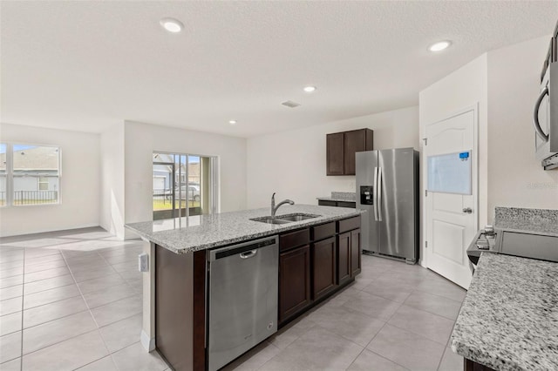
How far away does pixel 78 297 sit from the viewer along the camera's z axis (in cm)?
288

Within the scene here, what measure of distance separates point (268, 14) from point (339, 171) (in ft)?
11.8

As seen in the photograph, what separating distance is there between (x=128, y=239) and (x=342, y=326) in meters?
5.08

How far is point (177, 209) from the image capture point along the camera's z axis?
6.26m

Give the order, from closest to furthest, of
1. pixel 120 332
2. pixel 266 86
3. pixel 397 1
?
pixel 397 1 → pixel 120 332 → pixel 266 86

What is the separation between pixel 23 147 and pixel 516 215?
8.99 metres

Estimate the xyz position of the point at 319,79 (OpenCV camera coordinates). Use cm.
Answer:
(52, -137, 330)

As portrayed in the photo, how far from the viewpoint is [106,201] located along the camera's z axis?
254 inches

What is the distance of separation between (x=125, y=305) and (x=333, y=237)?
7.64ft

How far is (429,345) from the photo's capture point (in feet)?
6.63

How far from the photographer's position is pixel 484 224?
271 centimetres

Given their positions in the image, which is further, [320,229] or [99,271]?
[99,271]

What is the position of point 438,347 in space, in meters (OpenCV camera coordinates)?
(1.25, 1.27, 2.00)

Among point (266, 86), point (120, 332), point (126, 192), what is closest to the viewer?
point (120, 332)

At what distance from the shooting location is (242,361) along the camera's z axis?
186 cm

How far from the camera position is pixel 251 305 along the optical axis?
6.21ft

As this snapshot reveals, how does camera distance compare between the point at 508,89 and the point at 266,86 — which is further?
the point at 266,86

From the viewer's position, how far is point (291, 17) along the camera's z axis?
2051 mm

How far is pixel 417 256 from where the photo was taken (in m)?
3.99

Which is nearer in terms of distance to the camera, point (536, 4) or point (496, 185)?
point (536, 4)

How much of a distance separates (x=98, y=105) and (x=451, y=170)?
546 cm

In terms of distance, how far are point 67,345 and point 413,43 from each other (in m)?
4.00

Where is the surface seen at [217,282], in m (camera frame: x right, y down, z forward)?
(-0.40, 0.63, 1.67)
